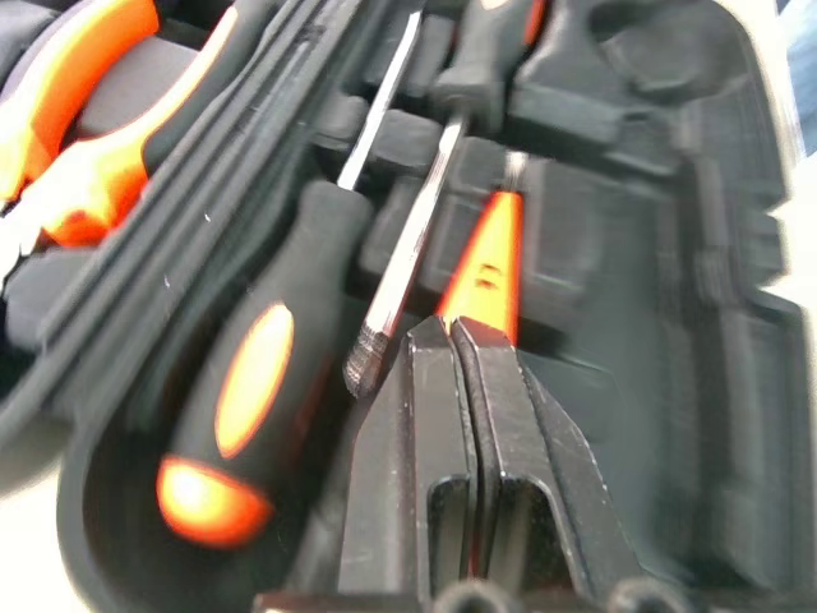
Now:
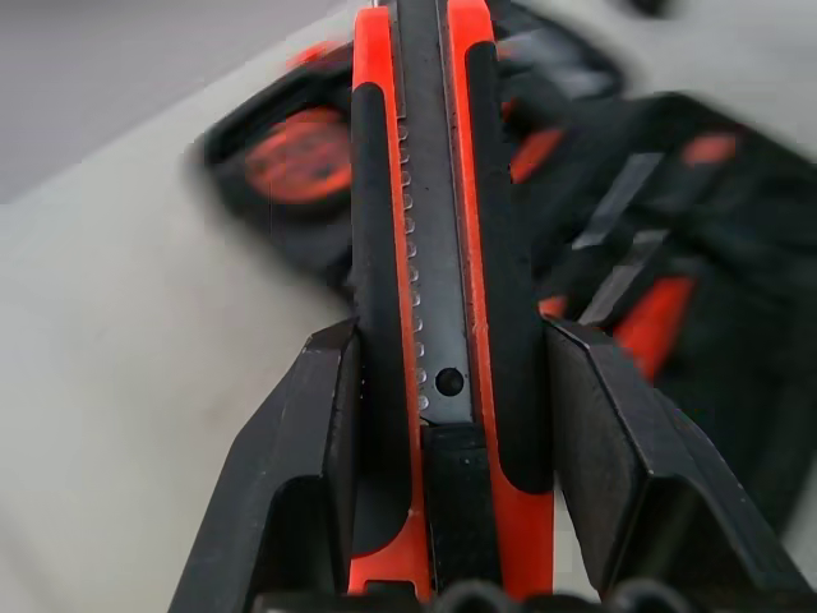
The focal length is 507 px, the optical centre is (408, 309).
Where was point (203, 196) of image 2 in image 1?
out of view
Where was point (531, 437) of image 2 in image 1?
moved
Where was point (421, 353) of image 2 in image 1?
moved
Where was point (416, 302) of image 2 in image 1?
moved
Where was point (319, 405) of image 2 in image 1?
on the gripper
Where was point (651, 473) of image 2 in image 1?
on the gripper
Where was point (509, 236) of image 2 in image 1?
moved
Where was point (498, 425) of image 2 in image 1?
moved
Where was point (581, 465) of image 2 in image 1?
on the gripper
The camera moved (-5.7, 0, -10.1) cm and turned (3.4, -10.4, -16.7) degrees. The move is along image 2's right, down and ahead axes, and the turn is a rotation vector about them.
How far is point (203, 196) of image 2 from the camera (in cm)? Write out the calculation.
In image 1: out of view, so can't triangulate
Estimated depth ~ 24.9 cm
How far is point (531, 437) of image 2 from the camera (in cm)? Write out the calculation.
In image 1: it moved, so can't triangulate
Estimated depth ~ 8.6 cm
